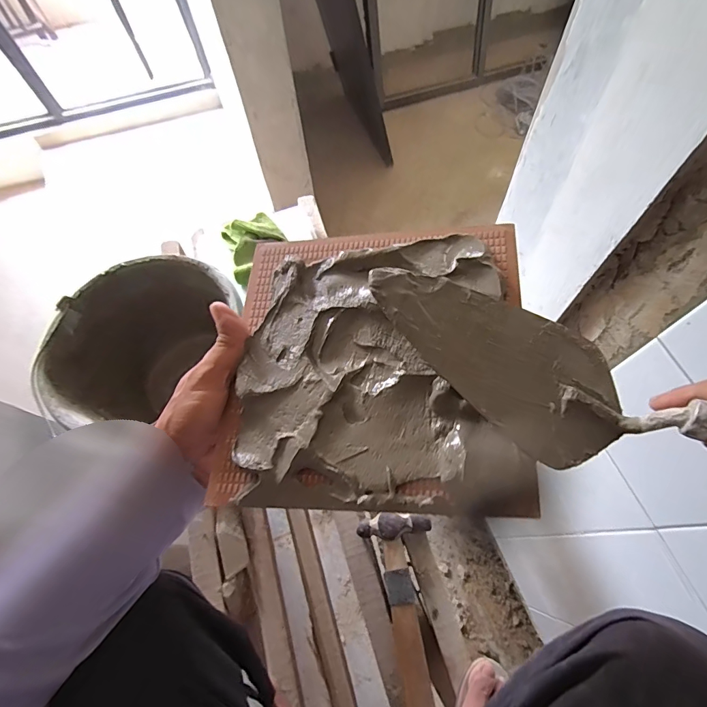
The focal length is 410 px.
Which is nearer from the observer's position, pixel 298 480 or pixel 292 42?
pixel 298 480

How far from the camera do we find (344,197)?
2.207 meters

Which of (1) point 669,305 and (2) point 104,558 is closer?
(2) point 104,558

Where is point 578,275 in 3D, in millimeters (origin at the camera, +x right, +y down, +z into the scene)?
(270, -93, 467)

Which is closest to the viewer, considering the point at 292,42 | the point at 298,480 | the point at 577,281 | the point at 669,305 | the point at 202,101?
the point at 298,480

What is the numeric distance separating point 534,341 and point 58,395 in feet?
1.961

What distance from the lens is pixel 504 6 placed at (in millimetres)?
2161

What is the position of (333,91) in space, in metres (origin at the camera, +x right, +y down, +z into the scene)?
(-0.089, -1.342, 2.152)

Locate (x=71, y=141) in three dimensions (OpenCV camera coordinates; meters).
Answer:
(-1.397, -1.061, 2.222)

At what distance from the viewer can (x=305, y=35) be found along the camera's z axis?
6.728ft

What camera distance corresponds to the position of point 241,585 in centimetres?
61.9

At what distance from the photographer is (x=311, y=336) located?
0.284 meters

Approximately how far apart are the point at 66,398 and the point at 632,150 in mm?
711

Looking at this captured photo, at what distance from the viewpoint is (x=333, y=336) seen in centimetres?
28.2

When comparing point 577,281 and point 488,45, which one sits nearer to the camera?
point 577,281

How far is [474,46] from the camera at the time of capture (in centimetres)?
210.0

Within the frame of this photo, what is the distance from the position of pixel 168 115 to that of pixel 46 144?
588 millimetres

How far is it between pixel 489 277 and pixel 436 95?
2378 mm

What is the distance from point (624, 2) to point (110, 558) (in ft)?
1.800

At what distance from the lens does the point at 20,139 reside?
2085mm

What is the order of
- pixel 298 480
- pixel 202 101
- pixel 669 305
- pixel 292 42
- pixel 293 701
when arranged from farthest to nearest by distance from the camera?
pixel 202 101 > pixel 292 42 > pixel 293 701 > pixel 669 305 > pixel 298 480

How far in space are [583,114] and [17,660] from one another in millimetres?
596

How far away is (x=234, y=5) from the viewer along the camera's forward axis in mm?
944
